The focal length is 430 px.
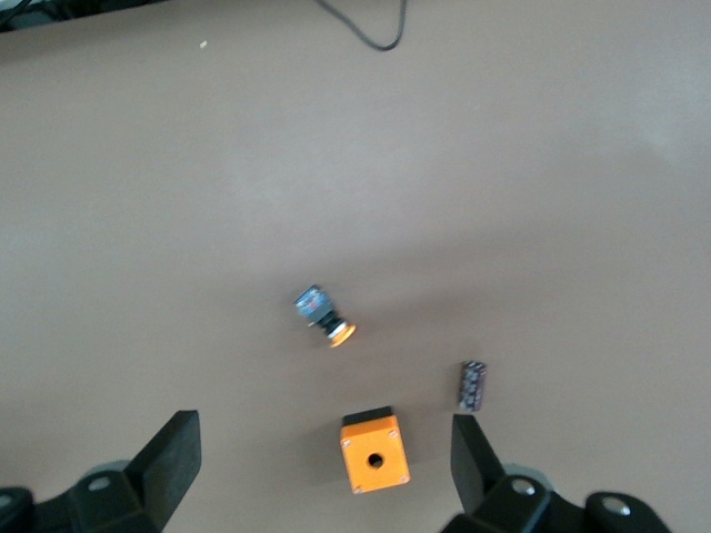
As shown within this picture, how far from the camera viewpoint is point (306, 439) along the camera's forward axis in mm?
599

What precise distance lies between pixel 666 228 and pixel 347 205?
42.8 centimetres

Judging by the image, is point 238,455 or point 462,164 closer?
point 462,164

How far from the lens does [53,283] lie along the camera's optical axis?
22.16 inches

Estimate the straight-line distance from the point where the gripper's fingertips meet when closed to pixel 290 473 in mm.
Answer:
505

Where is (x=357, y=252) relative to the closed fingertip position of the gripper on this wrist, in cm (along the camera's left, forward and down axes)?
(-0.9, 40.4, -8.0)

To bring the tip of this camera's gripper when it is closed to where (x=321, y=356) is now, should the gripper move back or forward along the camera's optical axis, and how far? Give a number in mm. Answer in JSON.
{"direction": "forward", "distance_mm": 421}

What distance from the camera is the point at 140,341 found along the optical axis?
57.6cm

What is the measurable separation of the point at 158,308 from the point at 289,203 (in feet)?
0.74

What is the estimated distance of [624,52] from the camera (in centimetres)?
54.2

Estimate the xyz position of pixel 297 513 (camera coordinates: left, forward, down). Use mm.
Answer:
(88, 613, 353)

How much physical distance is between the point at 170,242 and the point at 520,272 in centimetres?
46.5

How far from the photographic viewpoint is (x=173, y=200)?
0.55 m

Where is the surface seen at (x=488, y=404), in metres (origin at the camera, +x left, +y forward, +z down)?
(-0.181, 0.598, 0.191)

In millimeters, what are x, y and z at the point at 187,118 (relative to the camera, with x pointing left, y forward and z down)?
(216, 540, -190)

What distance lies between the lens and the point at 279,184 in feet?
1.82

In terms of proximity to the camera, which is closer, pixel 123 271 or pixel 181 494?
pixel 181 494

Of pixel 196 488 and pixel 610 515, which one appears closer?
pixel 610 515

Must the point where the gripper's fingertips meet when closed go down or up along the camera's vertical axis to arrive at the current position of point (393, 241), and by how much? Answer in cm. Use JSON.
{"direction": "up", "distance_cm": 9.5}

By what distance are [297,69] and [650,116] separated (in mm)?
459

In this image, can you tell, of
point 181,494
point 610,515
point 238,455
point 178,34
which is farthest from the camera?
point 238,455

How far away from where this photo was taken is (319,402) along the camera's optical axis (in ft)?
1.95

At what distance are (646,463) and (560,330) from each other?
0.24 meters

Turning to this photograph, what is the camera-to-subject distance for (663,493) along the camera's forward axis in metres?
0.62

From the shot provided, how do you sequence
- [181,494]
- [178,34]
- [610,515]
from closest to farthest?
1. [610,515]
2. [181,494]
3. [178,34]

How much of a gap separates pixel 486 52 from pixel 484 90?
46 millimetres

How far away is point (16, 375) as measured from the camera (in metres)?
0.58
